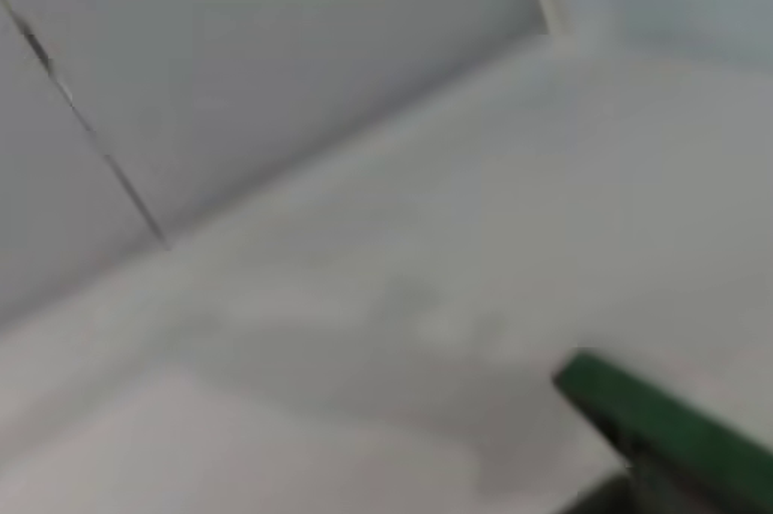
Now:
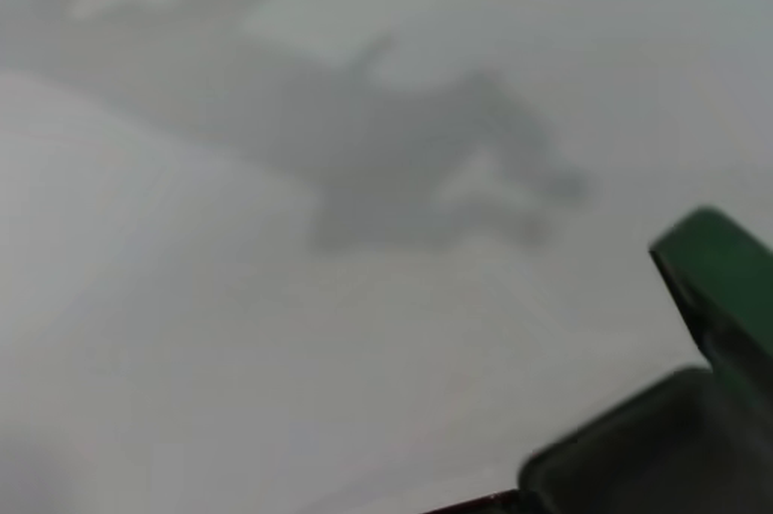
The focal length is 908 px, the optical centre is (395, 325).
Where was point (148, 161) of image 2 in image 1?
[218, 389]
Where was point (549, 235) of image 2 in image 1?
[526, 392]
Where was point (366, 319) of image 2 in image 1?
[391, 475]
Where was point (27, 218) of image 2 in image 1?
[128, 446]
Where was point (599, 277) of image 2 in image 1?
[566, 416]
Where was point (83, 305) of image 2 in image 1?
[174, 502]
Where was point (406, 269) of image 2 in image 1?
[420, 434]
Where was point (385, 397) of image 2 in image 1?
out of view
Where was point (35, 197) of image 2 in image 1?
[134, 430]
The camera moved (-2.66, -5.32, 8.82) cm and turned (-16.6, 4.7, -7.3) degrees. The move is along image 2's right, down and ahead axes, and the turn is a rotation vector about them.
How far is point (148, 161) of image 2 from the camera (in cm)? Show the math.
Same point in image 1: (218, 389)
Lens distortion: small
With the camera's turn undone = (218, 389) rotated by (16.6, -4.7, 7.3) degrees = (144, 92)
Parallax in y = 92 - 161 = -69 px
Pixels from centre = 92 - 325 = -233 px
Depth = (focal length * move down - pixels from centre * move ahead) / parallax = (908 * (-5.32) - (-233) * 8.82) / (-69) = (-4830.56 - (-2055.06)) / (-69) = -2775.5 / (-69) = 40.2 cm
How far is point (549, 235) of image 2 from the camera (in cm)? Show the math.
Same point in image 1: (526, 392)
Lens distortion: small
With the camera's turn undone = (526, 392) rotated by (16.6, -4.7, 7.3) degrees = (459, 139)
Parallax in y = 139 - 235 = -96 px
Pixels from centre = 139 - 325 = -186 px
Depth = (focal length * move down - pixels from centre * move ahead) / parallax = (908 * (-5.32) - (-186) * 8.82) / (-96) = (-4830.56 - (-1640.52)) / (-96) = -3190.04 / (-96) = 33.2 cm
